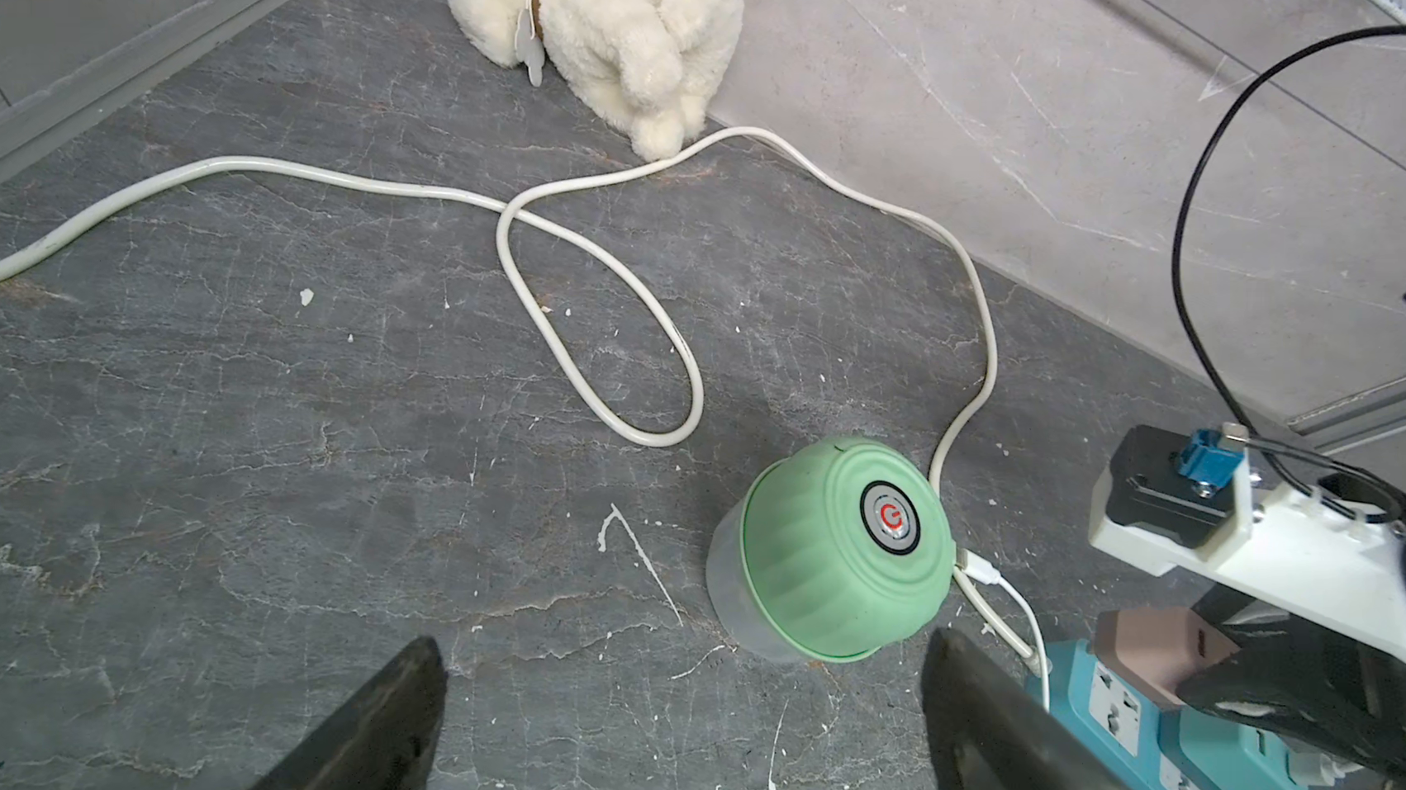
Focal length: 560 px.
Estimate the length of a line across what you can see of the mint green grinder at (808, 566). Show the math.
Physical size: about 12.1 cm
Opposite edges: (716, 613), (938, 501)
Apparent size = sqrt((938 - 716)^2 + (613 - 501)^2) = 249 px
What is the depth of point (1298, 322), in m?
0.597
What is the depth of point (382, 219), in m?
0.349
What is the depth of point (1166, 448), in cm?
22.1
